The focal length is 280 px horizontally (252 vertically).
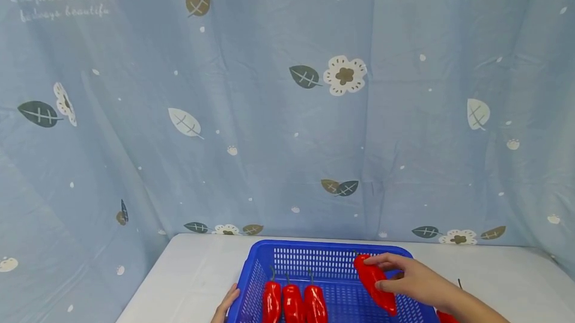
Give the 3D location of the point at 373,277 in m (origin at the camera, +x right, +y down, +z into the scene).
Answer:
(0.153, 0.229, 0.479)

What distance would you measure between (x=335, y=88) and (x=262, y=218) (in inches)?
16.11

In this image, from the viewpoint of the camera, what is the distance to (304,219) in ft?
2.396

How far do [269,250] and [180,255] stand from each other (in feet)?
0.887

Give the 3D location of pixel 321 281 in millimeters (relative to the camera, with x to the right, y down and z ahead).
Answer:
(79, 306, 614)

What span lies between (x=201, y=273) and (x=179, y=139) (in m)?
0.359

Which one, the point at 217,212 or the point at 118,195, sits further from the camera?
the point at 217,212

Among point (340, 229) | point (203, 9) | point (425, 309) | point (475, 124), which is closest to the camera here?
point (425, 309)

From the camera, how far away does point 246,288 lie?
512 mm

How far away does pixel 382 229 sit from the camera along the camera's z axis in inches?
28.42

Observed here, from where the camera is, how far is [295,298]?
54.9 cm

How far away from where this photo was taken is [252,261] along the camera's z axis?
0.568 m

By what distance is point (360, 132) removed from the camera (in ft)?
1.920

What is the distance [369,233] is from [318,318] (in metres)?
0.303

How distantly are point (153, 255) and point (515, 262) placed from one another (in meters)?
0.889

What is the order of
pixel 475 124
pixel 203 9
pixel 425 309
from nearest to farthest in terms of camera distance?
pixel 425 309
pixel 203 9
pixel 475 124

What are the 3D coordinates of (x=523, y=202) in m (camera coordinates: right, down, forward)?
(0.552, 0.107, 0.640)

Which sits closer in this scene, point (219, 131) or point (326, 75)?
point (326, 75)

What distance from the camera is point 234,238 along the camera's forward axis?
2.557 feet

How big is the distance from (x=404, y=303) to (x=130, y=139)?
27.60 inches

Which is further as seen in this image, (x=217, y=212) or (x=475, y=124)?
(x=217, y=212)

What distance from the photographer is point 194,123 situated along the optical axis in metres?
0.609

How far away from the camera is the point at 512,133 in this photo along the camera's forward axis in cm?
58.7
